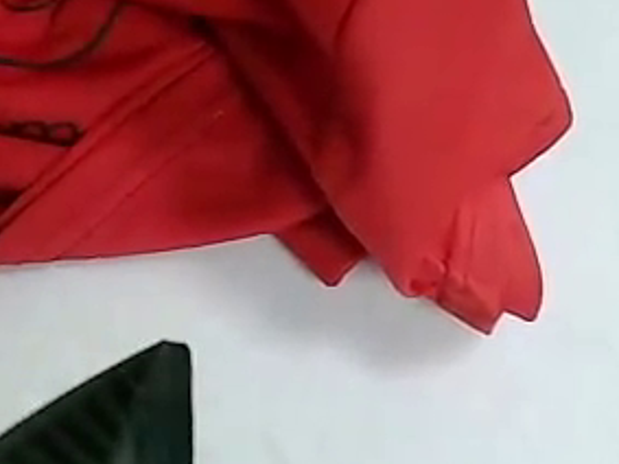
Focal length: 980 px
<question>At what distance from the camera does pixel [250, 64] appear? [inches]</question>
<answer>10.5in</answer>
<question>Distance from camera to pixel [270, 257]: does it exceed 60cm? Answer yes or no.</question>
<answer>no</answer>
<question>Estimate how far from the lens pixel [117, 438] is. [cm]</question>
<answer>11.0cm</answer>
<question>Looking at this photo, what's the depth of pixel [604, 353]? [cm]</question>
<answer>28.6cm</answer>
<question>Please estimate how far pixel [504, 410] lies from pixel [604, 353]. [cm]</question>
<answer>3.4cm</answer>
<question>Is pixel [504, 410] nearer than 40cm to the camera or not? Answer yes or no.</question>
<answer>yes</answer>
